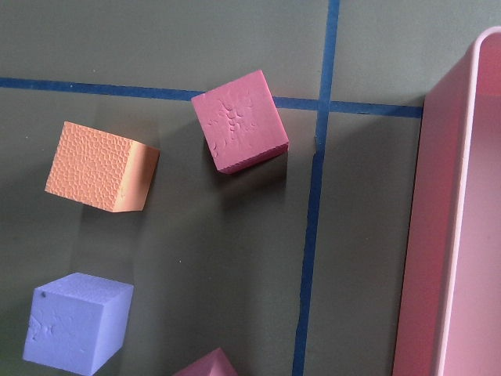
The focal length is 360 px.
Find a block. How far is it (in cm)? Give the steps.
Pixel: (79, 316)
Endpoints: (31, 314), (124, 332)
Size in pixels = √((124 − 31)² + (332 − 314)²) = 95 px
True size ≈ 8.2 cm
Depth = focal length × true size / size in pixels = 360 × 8.2 / 95 = 31.1 cm
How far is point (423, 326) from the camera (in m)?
0.258
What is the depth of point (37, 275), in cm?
35.5
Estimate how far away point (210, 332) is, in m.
0.338
